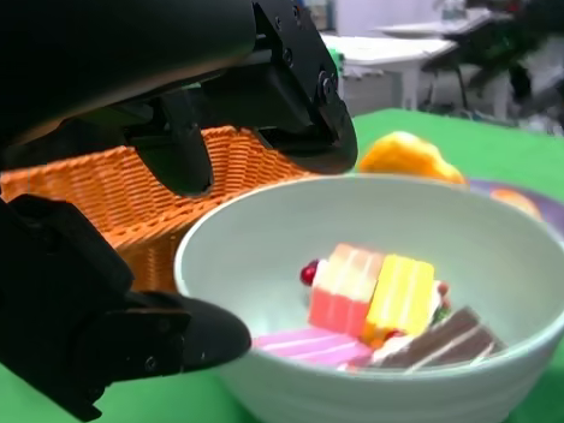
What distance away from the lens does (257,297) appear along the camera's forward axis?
1.032ft

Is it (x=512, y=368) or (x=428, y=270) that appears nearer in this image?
(x=512, y=368)

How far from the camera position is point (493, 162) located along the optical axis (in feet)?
2.103

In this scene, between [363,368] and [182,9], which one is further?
[363,368]

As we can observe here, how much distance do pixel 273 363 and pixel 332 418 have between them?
32 millimetres

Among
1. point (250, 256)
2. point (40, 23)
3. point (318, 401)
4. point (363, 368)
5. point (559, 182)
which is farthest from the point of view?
point (559, 182)

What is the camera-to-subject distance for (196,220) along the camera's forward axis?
31.9cm

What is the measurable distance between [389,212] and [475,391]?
179 millimetres

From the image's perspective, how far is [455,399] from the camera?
179mm

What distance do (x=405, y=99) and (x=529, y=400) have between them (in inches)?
54.34

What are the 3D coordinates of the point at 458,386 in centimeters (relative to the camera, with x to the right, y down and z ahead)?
(6.4, 6.3, 17.5)

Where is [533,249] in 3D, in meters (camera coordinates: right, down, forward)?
(0.143, 0.021, 0.273)

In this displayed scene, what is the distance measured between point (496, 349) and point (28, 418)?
26.2 cm

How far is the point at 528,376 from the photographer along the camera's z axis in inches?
7.68

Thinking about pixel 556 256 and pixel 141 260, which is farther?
pixel 141 260

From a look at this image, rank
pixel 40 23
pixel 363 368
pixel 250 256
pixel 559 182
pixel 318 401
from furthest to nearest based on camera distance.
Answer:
pixel 559 182 > pixel 250 256 > pixel 363 368 > pixel 318 401 > pixel 40 23

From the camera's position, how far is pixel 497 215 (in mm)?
301

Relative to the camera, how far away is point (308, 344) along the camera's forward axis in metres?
0.265

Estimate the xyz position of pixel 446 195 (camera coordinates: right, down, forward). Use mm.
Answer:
(113, -11, 328)

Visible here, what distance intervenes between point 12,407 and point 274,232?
7.64 inches

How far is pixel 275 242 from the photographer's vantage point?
334mm

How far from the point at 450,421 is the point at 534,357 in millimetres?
41

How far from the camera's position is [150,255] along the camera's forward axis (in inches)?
12.73
